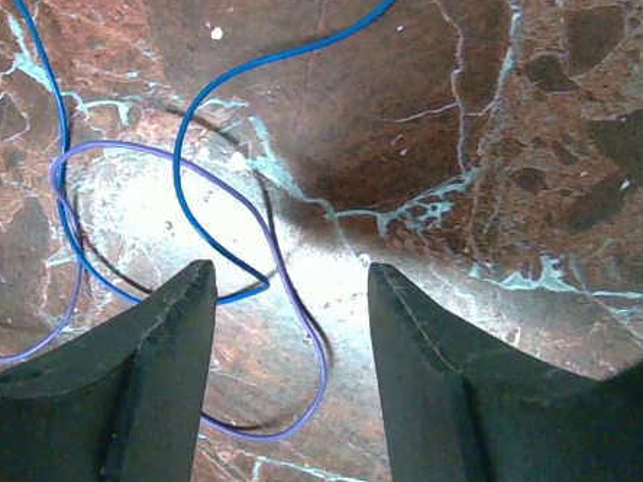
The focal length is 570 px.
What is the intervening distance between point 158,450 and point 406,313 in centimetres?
4.8

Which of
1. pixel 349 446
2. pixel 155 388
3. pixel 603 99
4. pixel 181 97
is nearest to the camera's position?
pixel 155 388

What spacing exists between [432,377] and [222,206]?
0.114 metres

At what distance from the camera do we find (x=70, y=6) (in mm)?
166

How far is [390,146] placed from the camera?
160 mm

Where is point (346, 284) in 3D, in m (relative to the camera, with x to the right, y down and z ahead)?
(0.008, 0.013, 0.177)

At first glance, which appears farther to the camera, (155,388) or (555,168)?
(555,168)

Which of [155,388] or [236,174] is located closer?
[155,388]

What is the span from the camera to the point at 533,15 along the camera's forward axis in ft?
0.461

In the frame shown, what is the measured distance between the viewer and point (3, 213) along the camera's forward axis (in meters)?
0.198

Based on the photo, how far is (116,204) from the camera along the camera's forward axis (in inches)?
7.33

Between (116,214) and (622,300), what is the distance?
15.6cm

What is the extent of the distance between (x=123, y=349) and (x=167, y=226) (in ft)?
0.339

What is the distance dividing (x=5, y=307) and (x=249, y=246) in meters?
0.106

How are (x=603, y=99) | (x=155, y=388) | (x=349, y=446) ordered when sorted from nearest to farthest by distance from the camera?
(x=155, y=388) < (x=603, y=99) < (x=349, y=446)

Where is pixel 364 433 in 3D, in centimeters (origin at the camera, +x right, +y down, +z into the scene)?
(1.4, 6.4, 19.4)

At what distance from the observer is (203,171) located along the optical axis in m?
0.175

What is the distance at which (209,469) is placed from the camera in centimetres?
21.6

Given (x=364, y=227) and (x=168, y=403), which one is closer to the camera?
(x=168, y=403)

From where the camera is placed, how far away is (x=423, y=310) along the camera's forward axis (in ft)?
0.350

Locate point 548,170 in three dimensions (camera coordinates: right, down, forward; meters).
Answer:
(0.060, -0.019, 0.152)

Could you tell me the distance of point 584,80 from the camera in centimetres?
14.3

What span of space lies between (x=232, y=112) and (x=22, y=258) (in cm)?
10.1
